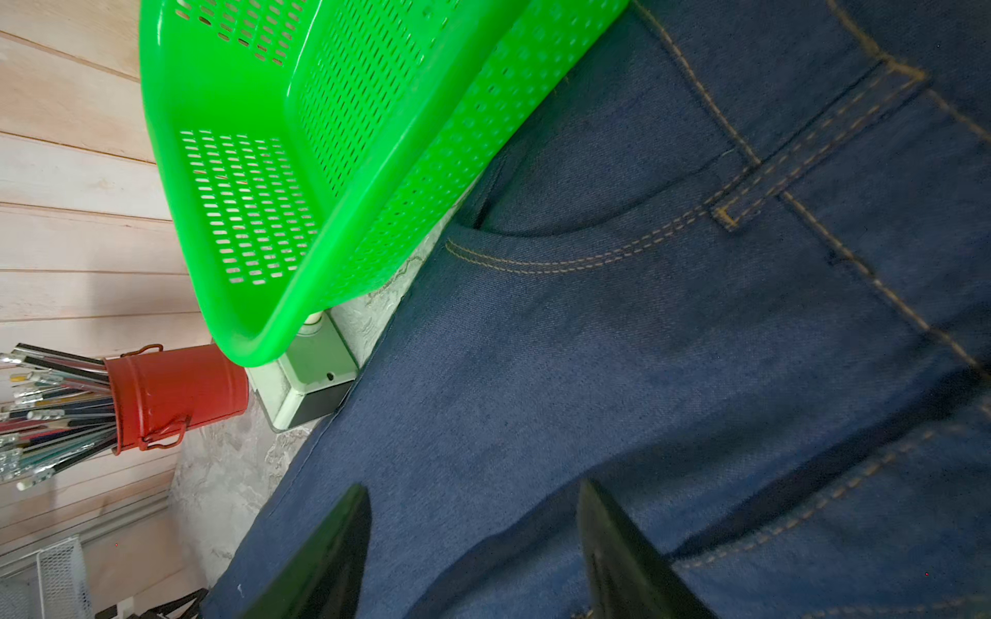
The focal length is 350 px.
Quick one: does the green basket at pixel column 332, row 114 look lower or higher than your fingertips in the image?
The green basket at pixel column 332, row 114 is higher in the image.

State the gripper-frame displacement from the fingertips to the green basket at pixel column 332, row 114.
To get to the green basket: 12 cm to the left, 9 cm up and 24 cm forward.

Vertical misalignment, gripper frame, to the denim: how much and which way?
Should be 2 cm up.

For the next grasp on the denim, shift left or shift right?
Right, judging by the image.

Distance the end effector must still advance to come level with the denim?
The denim is 6 cm ahead.

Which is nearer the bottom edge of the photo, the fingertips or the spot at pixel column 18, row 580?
The spot at pixel column 18, row 580 is nearer the bottom of the photo than the fingertips.

